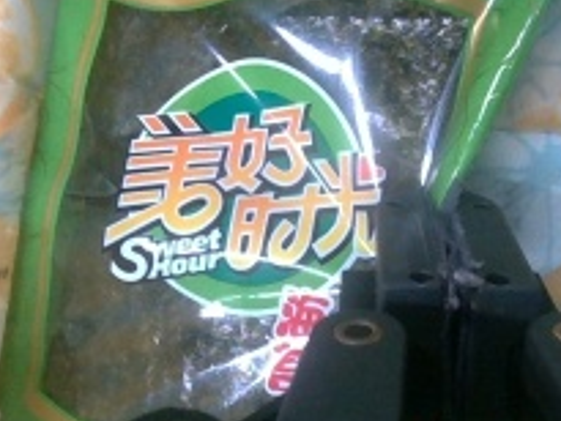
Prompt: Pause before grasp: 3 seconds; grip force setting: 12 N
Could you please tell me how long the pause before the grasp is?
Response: The pause before the grasp is 3 seconds.

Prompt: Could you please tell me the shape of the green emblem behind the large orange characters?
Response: Round, like a circle

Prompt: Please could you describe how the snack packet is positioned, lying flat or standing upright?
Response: Lying flat

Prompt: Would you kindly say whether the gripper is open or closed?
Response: The gripper looks closed, with its two fingers together.

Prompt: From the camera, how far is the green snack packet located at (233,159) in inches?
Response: 5.1

